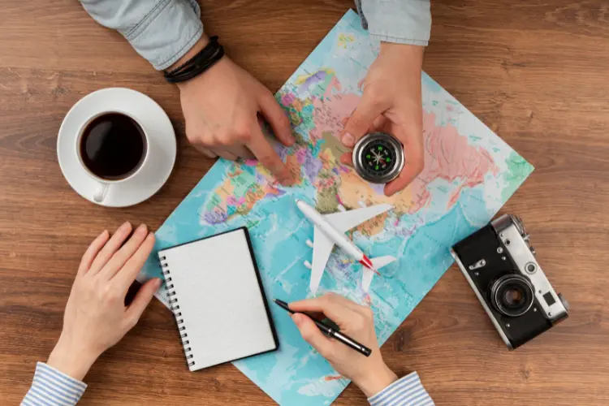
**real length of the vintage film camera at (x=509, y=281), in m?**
close to 0.137 meters

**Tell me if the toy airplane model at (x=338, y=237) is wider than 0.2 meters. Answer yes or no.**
no

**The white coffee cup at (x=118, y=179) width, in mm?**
The white coffee cup at (x=118, y=179): about 82 millimeters.

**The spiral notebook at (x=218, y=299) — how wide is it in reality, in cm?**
Maybe 10.8 centimeters.

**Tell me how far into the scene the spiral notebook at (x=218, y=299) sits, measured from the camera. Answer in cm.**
Somewhere near 99.6 centimeters.

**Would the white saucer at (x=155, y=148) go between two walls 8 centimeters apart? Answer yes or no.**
no

